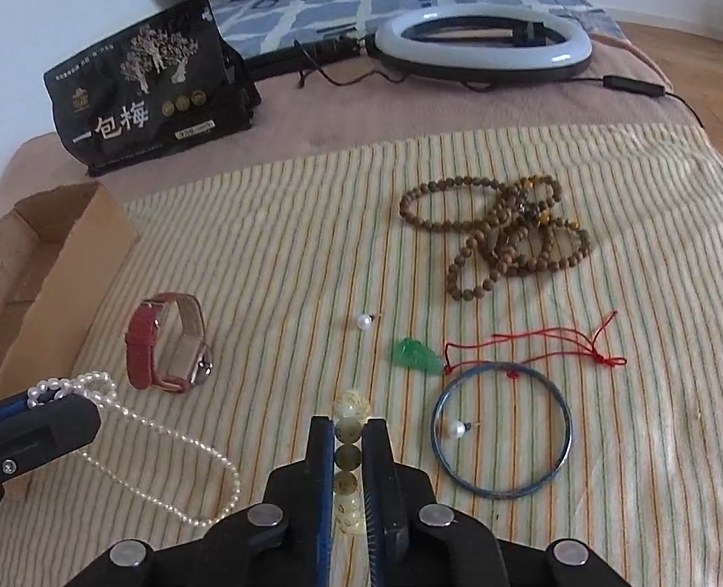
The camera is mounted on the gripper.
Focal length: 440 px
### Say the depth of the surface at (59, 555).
19.1 cm

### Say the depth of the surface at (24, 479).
22.0 cm

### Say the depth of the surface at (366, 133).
37.5 cm

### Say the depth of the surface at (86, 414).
12.4 cm

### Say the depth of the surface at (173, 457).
22.3 cm

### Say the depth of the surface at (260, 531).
7.0 cm

